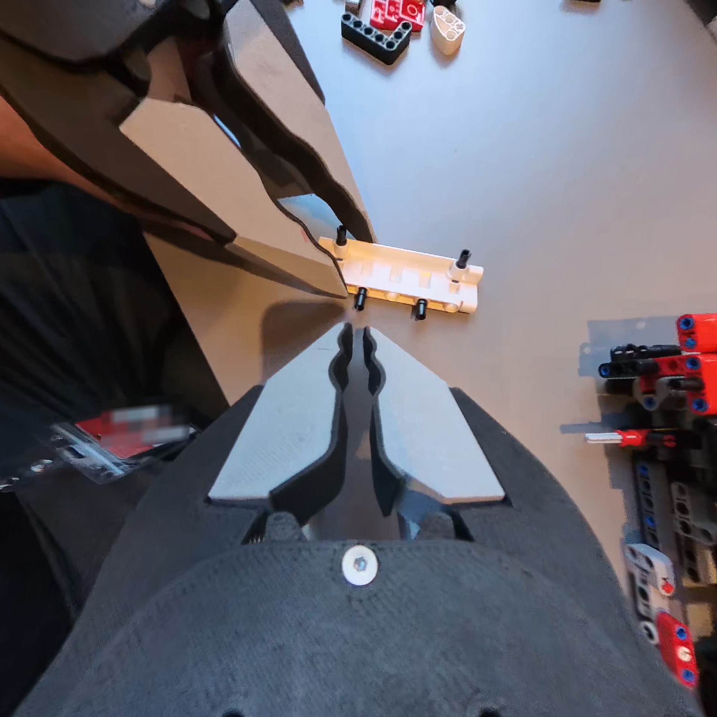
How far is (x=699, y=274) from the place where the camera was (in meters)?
0.168

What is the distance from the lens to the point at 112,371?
219 millimetres

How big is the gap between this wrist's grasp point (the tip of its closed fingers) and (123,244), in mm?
205

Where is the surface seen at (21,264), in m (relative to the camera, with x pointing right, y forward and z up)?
(-0.228, 0.204, 0.064)

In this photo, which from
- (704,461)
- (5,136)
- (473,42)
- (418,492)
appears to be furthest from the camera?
(473,42)

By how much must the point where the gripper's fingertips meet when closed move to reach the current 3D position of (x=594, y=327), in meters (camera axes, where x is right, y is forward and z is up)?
(0.130, 0.012, 0.003)

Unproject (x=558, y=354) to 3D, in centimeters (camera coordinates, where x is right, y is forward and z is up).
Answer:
(10.8, 16.3, 0.2)

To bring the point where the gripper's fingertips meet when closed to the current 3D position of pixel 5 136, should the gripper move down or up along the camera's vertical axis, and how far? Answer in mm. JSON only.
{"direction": "up", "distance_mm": 58}

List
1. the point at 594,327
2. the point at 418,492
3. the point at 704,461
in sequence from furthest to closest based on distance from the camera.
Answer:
the point at 594,327 > the point at 704,461 > the point at 418,492

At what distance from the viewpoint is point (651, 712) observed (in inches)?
1.45

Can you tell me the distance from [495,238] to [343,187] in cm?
9.3

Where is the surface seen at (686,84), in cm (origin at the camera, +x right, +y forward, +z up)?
(19.9, 18.3, 16.6)

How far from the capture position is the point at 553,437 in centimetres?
15.7

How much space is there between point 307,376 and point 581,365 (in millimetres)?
150

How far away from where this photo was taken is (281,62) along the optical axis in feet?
0.370

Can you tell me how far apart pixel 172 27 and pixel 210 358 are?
127 millimetres

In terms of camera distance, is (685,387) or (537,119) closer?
(685,387)

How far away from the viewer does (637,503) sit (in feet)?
0.503

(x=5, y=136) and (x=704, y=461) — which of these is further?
(x=704, y=461)

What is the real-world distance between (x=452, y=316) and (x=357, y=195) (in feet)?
0.258

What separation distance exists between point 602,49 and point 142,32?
0.255 metres

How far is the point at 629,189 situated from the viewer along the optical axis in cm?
17.5

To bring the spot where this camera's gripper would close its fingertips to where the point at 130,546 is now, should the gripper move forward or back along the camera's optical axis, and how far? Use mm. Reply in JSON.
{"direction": "back", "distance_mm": 97}

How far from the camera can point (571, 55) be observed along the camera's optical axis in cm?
18.6

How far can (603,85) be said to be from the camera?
0.183 m

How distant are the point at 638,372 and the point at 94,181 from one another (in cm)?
21.4

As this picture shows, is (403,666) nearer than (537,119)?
Yes
